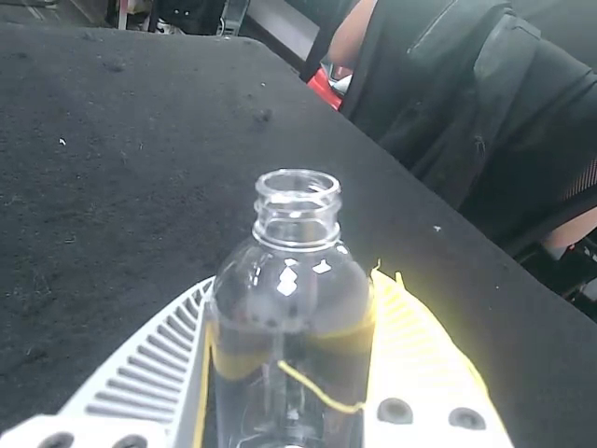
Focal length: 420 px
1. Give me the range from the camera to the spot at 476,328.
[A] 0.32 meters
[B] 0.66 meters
A
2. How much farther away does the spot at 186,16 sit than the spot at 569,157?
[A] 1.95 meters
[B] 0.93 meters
B
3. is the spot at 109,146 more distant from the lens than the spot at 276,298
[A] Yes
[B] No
A
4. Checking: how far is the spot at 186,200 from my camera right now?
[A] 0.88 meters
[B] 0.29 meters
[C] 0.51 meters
B
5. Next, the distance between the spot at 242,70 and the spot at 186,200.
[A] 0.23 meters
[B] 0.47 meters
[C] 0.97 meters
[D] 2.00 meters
A
